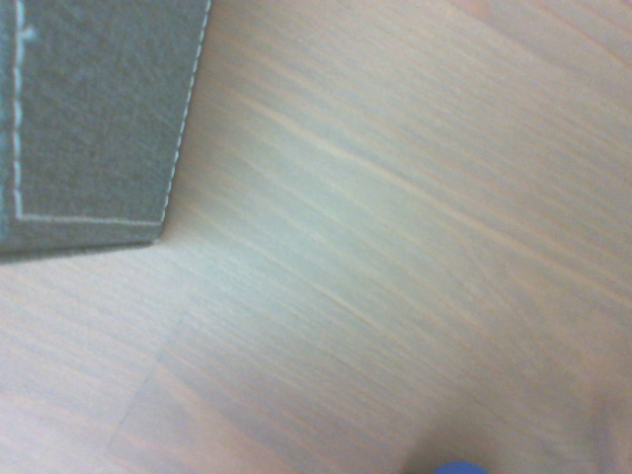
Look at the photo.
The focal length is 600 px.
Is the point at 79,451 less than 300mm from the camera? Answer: yes
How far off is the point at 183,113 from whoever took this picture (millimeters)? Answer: The camera is 150mm from the point at 183,113.
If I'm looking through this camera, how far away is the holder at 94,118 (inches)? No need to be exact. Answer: Roughly 4in from the viewpoint.
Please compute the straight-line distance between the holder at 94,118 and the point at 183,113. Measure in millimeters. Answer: Straight line: 52mm.
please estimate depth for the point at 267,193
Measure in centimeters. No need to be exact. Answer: It's about 16cm away.
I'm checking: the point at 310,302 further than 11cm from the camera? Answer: yes
